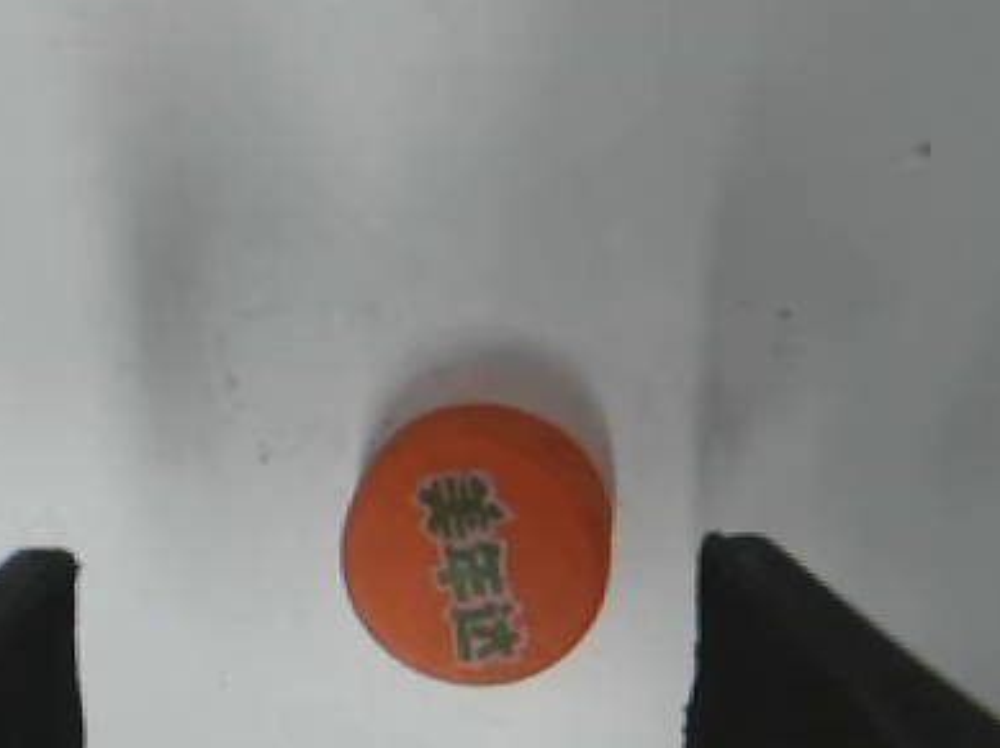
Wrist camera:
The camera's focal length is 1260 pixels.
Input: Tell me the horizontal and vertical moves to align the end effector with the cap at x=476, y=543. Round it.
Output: 0.01m to the right, 0.01m up
